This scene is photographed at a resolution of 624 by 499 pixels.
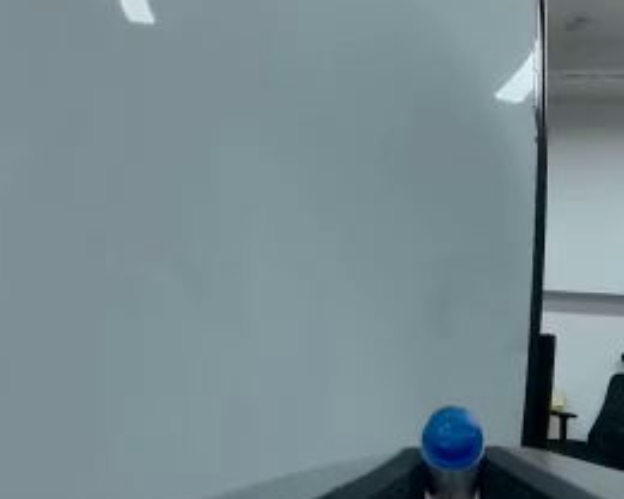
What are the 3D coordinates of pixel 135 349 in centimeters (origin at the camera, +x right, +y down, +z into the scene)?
(-9.5, 5.0, 19.3)

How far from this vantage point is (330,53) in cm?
25.8

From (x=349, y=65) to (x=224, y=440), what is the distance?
0.874ft

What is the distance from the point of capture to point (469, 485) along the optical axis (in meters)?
0.082

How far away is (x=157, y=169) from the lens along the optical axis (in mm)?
206

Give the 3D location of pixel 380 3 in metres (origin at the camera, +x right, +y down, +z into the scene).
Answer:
(0.045, -0.213, 0.282)

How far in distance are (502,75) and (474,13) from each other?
80mm

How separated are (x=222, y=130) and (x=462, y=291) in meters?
0.229

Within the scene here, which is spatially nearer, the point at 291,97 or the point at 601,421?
the point at 291,97

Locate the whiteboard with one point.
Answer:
(94,197)

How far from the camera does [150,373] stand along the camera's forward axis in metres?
0.194

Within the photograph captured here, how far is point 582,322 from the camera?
2.034 meters

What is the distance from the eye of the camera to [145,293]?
19.8 cm

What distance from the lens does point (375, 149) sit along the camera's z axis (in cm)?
27.0

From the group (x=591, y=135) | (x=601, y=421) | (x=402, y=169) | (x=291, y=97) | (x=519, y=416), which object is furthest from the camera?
(x=591, y=135)

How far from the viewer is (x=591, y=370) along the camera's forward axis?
1915 millimetres

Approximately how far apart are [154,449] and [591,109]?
3334mm

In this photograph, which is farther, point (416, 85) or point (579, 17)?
point (579, 17)

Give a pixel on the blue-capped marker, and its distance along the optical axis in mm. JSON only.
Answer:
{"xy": [447, 495], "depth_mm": 85}
